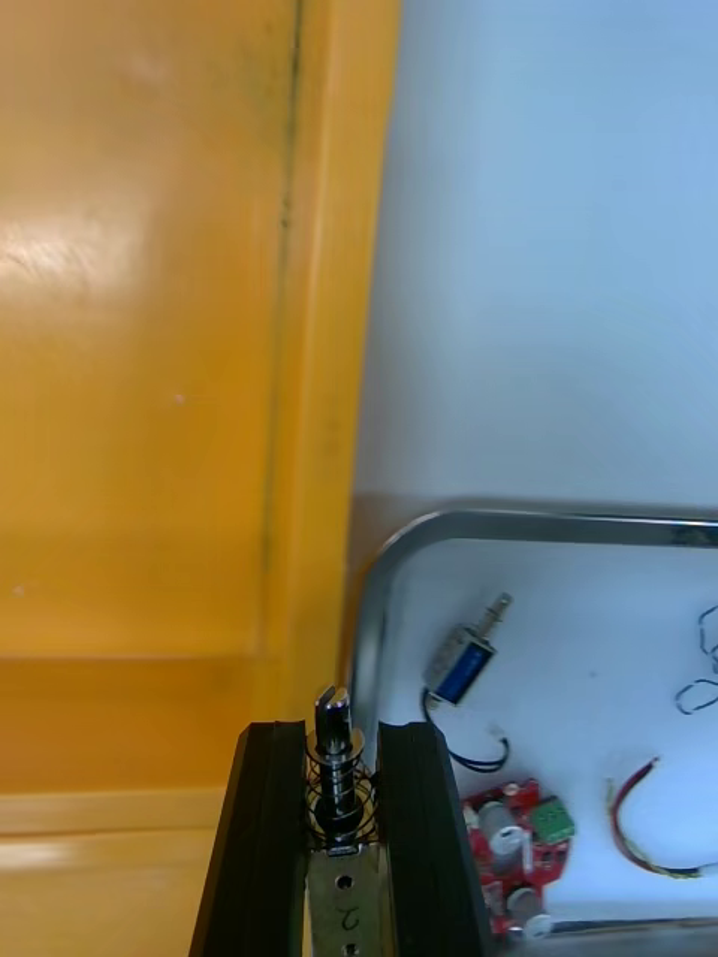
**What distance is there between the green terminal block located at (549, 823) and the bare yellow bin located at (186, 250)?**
30.3 cm

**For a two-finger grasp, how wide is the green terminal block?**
1.8 cm

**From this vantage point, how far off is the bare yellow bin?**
20.3 cm

